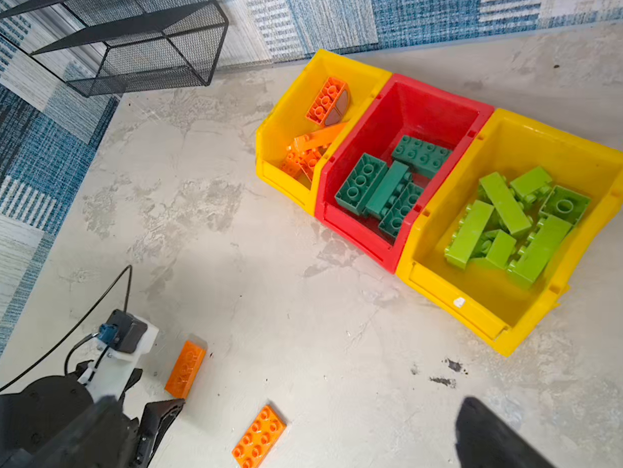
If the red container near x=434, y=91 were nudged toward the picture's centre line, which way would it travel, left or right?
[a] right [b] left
[b]
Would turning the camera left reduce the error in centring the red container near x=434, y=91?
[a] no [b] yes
[a]
